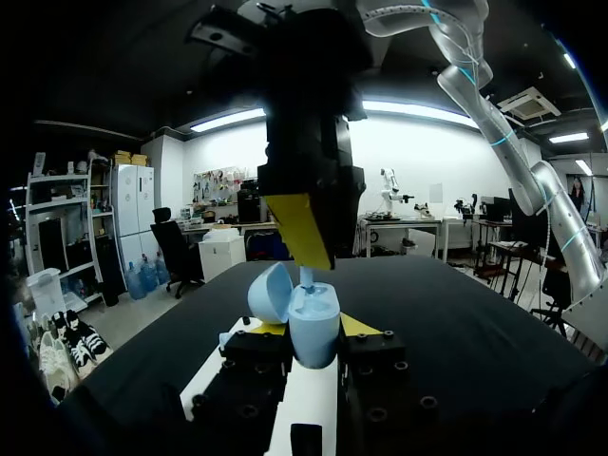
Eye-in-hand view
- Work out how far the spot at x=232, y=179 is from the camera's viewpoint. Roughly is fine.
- 3.0 m.
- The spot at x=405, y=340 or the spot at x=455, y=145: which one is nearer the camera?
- The spot at x=405, y=340.
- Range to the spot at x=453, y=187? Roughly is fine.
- 2.8 m.
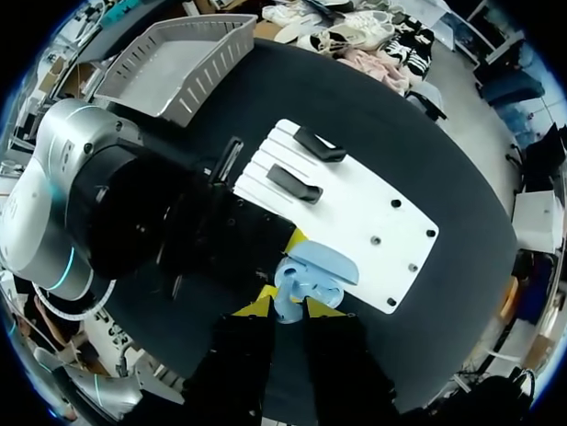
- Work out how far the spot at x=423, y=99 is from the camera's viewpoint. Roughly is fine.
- 0.8 m.
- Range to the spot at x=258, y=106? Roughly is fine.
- 0.3 m.
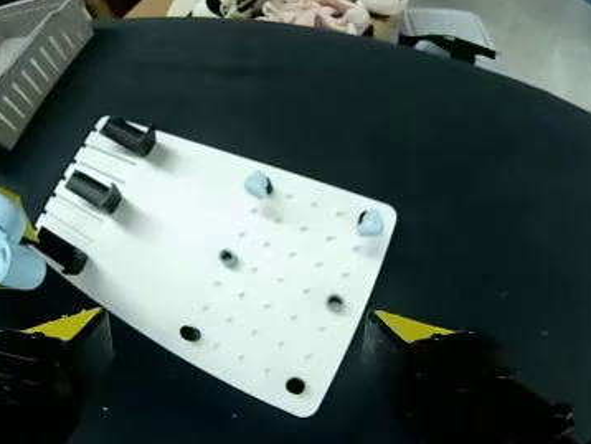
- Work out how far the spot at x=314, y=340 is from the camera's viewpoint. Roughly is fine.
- 0.2 m.
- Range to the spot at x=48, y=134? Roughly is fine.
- 0.3 m.
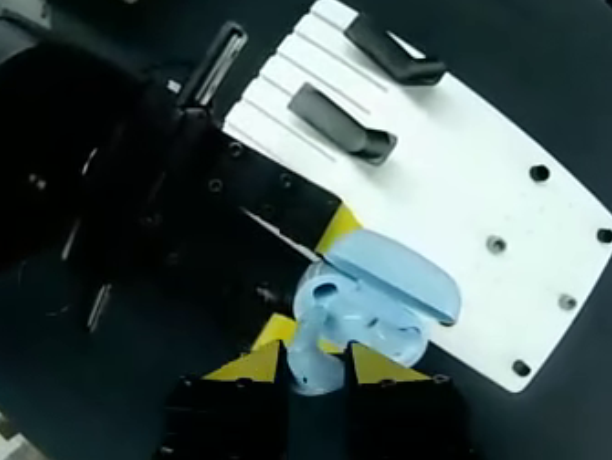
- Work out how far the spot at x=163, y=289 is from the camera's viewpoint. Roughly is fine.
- 0.3 m.
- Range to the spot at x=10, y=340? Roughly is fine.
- 0.3 m.
